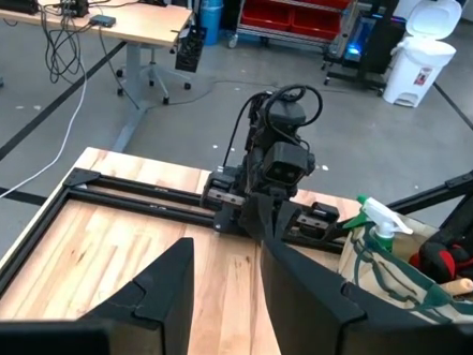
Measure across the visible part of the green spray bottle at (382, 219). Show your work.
True size ≈ 4.9 cm
Opposite edges: (374, 236), (388, 208)
Size in the image = √((388 - 374)² + (236 - 208)²) = 31 px
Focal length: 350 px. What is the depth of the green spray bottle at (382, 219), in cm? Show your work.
Depth = focal length × true size / size in the image = 350 × 4.9 / 31 = 55.3 cm
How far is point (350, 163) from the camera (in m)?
2.561
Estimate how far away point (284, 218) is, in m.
0.434
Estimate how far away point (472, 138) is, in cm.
314.3
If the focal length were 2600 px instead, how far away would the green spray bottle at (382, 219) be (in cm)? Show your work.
Depth = focal length × true size / size in the image = 2600 × 4.9 / 31 = 411.0 cm
